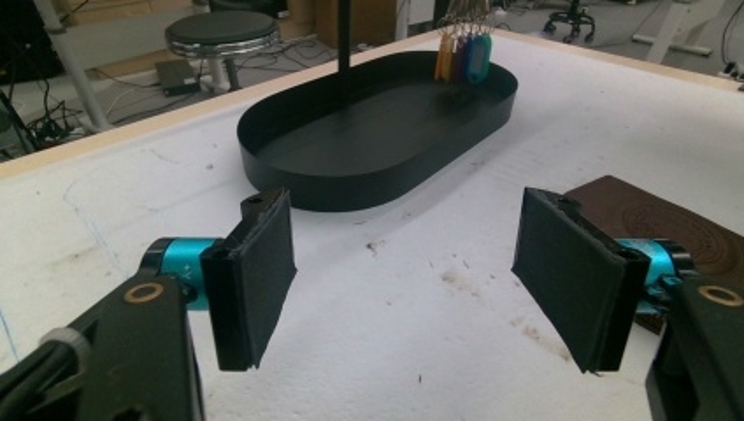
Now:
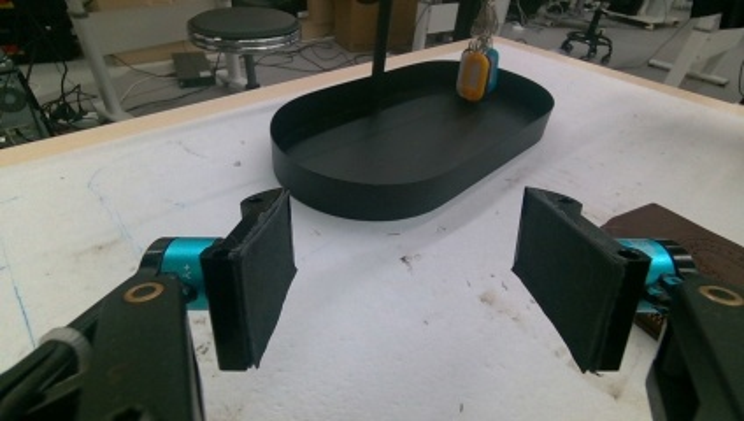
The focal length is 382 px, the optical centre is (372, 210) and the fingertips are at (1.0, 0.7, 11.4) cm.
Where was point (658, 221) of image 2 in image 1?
[613, 193]
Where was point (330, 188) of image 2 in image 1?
[298, 183]
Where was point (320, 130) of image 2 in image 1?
[290, 128]
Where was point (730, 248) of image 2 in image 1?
[677, 212]
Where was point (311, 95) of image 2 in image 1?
[279, 95]
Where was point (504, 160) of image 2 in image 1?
[471, 144]
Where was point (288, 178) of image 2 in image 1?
[258, 176]
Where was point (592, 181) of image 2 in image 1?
[556, 159]
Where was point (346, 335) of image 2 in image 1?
[313, 322]
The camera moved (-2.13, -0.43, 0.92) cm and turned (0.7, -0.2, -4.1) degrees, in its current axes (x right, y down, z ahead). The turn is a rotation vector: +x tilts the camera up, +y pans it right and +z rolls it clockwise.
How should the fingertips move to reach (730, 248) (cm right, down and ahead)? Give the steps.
Match in image 1: (677, 212)
Lens distortion: small
Corrected for the turn = (677, 212) rotated by (-0.7, 0.2, 4.1) degrees = (678, 239)
Disparity in x = 678 - 730 = -52 px
Pixels from centre = 678 - 372 = 306 px
Depth = (focal length * move right - pixels from centre * move ahead) / disparity = (382 * (-2.13) - 306 * 0.92) / (-52) = (-813.66 - 281.52) / (-52) = -1095.18 / (-52) = 21.1 cm
Right of the camera: about 20.0 cm
Down from the camera: about 2.1 cm
From the fingertips = (right, down, depth) - fingertips = (20.0, 2.1, 21.1) - (1.0, 0.7, 11.4) = (19.0, 1.4, 9.7) cm
Is that point where the fingertips would close? no
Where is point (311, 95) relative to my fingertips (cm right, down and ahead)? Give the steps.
Match in image 1: (279, 95)
Lens distortion: small
Corrected for the turn = (279, 95) rotated by (-0.7, 0.2, 4.1) degrees = (289, 94)
Disparity in x = 289 - 311 = -22 px
Pixels from centre = 289 - 372 = -83 px
Depth = (focal length * move right - pixels from centre * move ahead) / disparity = (382 * (-2.13) - (-83) * 0.92) / (-22) = (-813.66 - (-76.36)) / (-22) = -737.3 / (-22) = 33.5 cm
Right of the camera = (x - centre x) * depth / focal length = (311 - 372) * 33.5 / 382 = -5.3 cm
Down from the camera = (y - centre y) * depth / focal length = (95 - 210) * 33.5 / 382 = -10.1 cm
From the fingertips = (right, down, depth) - fingertips = (-5.3, -10.1, 33.5) - (1.0, 0.7, 11.4) = (-6.3, -10.8, 22.1) cm
Is that point where the fingertips would close? no
